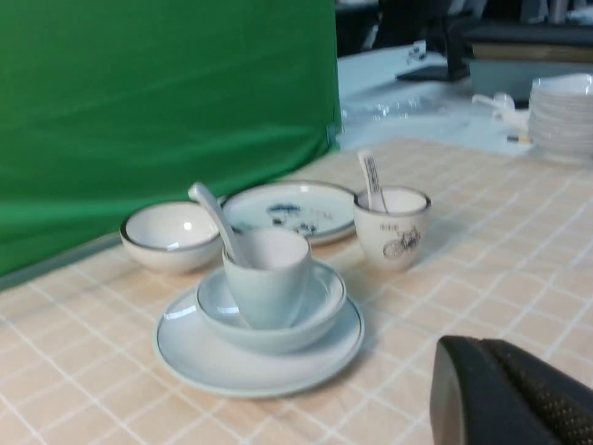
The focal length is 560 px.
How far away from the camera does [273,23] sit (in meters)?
0.80

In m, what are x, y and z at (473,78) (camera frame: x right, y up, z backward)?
(0.397, 0.325, -1.288)

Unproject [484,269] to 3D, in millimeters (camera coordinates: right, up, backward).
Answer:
(196, -49, -594)

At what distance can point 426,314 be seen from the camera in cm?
52.2

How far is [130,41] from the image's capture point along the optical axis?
2.112ft

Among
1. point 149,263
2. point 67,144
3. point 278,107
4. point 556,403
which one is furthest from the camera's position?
point 278,107

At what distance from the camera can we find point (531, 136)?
37.10 inches

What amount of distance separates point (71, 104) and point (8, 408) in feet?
1.12

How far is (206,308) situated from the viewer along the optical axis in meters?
0.46

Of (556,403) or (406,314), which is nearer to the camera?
(556,403)

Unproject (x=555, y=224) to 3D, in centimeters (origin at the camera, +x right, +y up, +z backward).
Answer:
(31.0, -0.3, -69.0)

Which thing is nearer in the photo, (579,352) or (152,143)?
(579,352)

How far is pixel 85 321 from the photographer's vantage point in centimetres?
52.0

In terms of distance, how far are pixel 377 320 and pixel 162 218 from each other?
272 mm

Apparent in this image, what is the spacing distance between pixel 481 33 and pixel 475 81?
0.10m

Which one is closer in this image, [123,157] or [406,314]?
[406,314]

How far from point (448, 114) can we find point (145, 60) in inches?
28.13

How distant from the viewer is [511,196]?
0.78m

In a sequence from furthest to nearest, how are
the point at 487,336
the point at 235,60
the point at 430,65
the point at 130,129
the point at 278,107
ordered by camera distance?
the point at 430,65
the point at 278,107
the point at 235,60
the point at 130,129
the point at 487,336

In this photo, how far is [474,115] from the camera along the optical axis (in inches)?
46.17

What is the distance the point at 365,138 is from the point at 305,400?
0.71 m

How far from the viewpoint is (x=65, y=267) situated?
617mm

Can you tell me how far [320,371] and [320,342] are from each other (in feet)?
0.14
